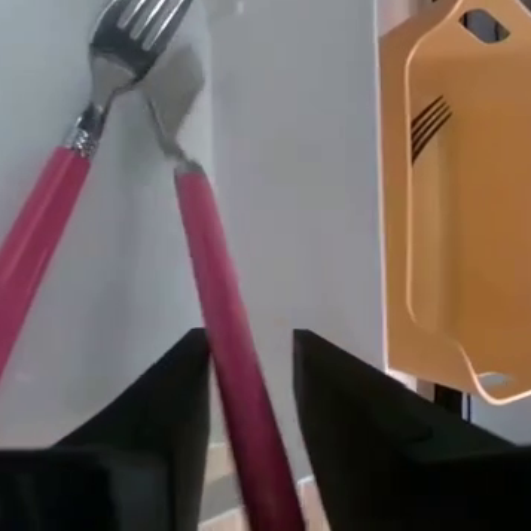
Give the two-axis move, ignoring depth, that centers the gripper on the fork at x=140, y=18. Use centimetres. A rough figure will do. Write numbers in words.
left: four centimetres and up: eight centimetres
What distance along the pointing axis separates the jaws from the fork at x=140, y=18? Use centimetres. A rough figure will do. Write numbers in words.
ten centimetres
